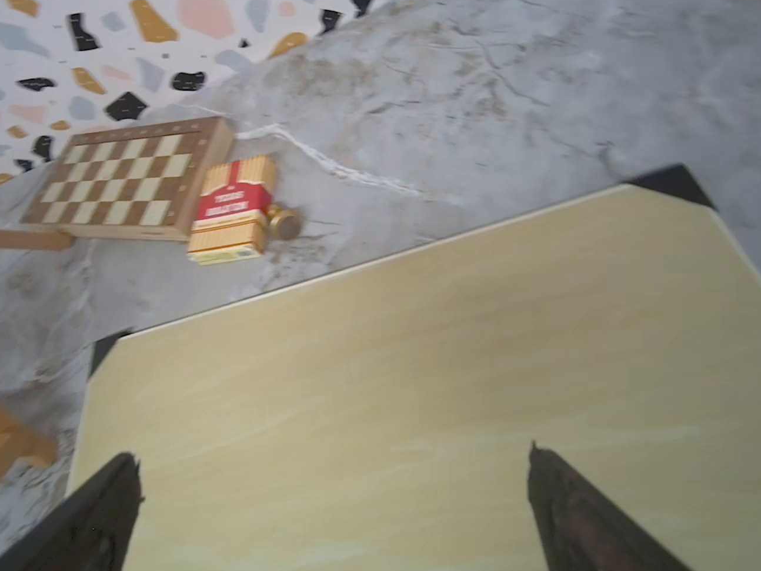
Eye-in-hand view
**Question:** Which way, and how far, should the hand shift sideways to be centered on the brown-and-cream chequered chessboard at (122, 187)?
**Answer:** Left: 221 millimetres.

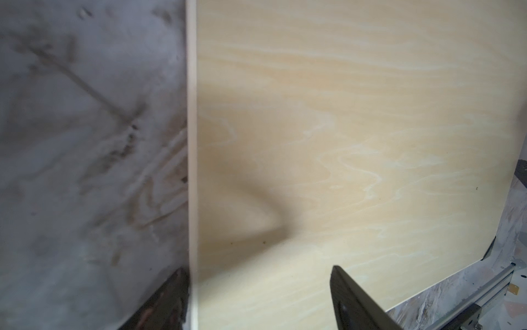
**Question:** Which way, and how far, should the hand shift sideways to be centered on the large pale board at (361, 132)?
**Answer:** Right: 65 millimetres.

